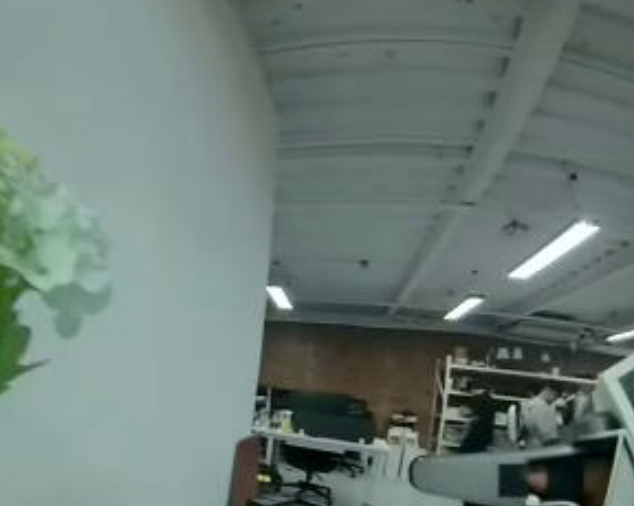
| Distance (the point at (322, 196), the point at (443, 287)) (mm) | 2753 |
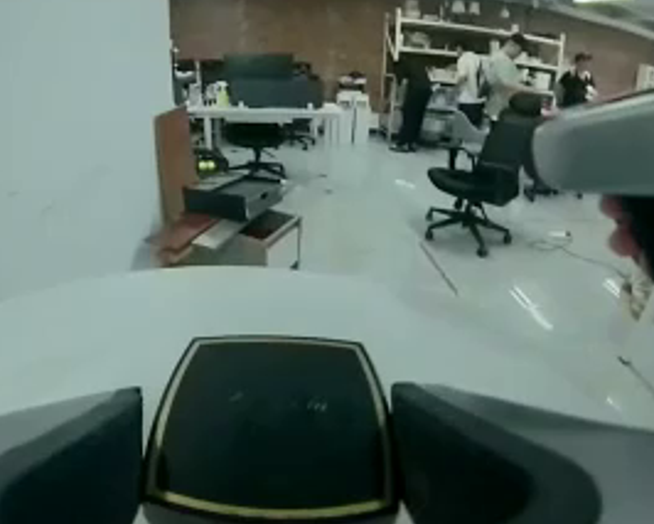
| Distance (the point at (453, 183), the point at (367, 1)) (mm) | 3422 |
